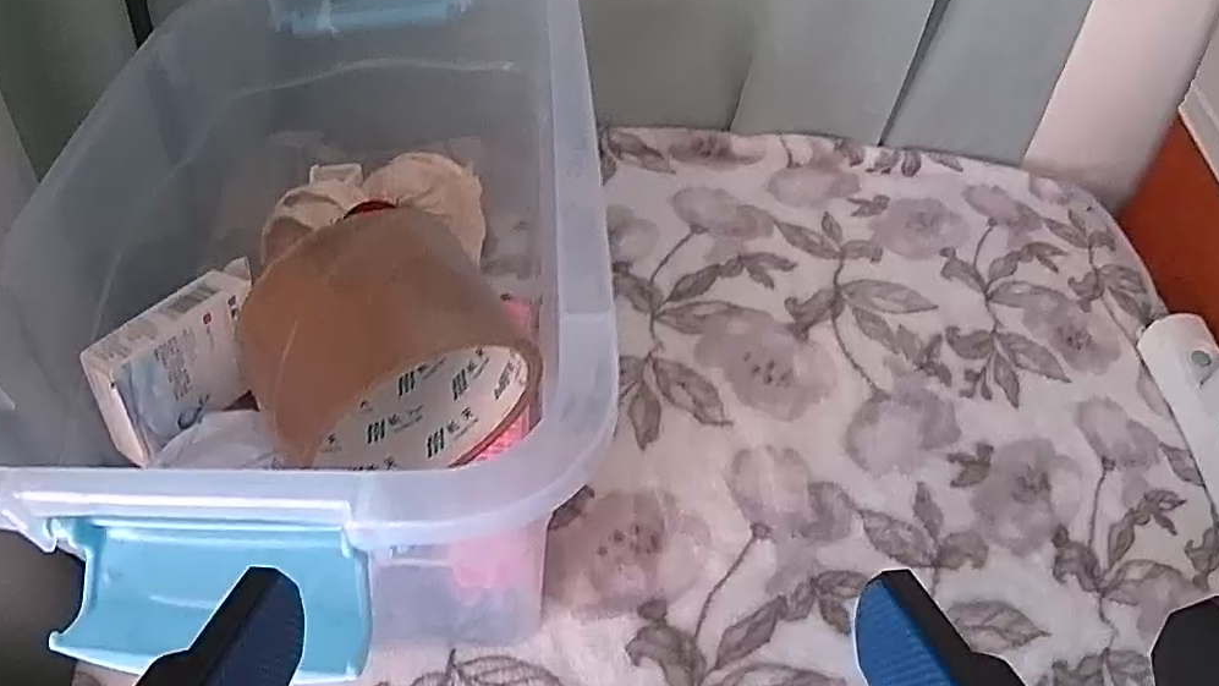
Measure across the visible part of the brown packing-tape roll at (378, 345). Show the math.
Actual size: about 7.8 cm
Opposite edges: (273, 430), (481, 274)
Size in pixels = sqrt((481 - 273)^2 + (430 - 274)^2) = 260 px
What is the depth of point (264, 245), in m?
0.377
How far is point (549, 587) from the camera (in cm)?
30.8
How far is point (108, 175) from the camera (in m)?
0.266
